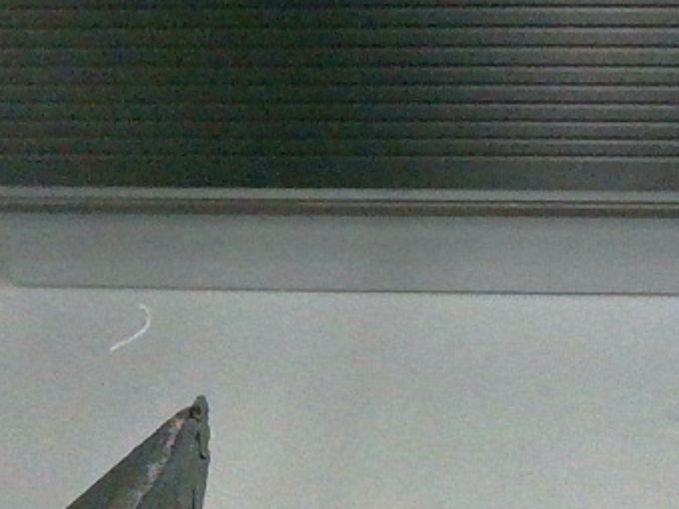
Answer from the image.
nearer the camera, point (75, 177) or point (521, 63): Point (521, 63)
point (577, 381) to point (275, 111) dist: 473 mm
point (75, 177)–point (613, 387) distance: 695 mm
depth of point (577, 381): 923 mm
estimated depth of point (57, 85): 968 mm
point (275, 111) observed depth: 937 mm
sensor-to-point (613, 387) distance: 910 mm
